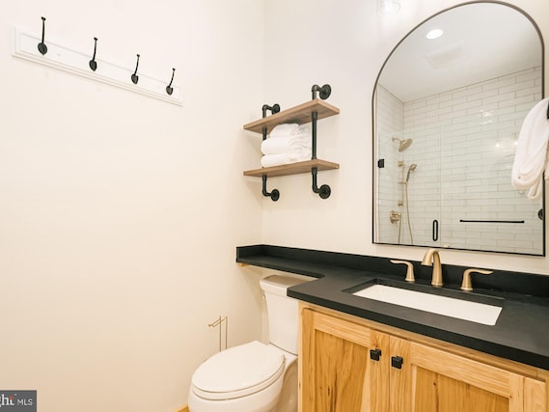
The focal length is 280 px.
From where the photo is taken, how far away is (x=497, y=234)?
1133mm

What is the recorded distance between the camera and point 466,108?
121cm

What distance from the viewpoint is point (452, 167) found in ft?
4.10

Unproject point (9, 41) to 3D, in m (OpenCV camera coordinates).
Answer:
(-1.05, -0.65, 1.11)

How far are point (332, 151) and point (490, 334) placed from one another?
1.19 meters

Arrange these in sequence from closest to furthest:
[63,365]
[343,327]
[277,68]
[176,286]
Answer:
1. [343,327]
2. [63,365]
3. [176,286]
4. [277,68]

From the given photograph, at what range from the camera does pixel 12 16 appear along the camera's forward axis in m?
1.12

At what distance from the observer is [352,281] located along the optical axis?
1.32m

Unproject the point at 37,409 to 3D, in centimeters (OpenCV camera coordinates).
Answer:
(-99, 85, 117)

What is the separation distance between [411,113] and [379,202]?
1.55 feet

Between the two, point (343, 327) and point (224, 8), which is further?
point (224, 8)

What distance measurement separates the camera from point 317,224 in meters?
1.77

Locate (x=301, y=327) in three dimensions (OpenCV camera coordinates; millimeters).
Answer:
(114, 512, 1163)

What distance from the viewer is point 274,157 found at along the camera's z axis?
1.70 m

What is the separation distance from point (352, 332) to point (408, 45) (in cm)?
137

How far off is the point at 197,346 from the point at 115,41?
5.65ft

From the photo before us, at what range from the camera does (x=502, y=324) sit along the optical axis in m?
0.81

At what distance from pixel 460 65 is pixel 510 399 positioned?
4.17ft

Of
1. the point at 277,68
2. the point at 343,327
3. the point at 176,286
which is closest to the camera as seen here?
the point at 343,327

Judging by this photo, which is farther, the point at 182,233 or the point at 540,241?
the point at 182,233

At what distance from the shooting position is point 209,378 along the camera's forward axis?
127 centimetres

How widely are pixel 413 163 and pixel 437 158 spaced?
0.11 metres
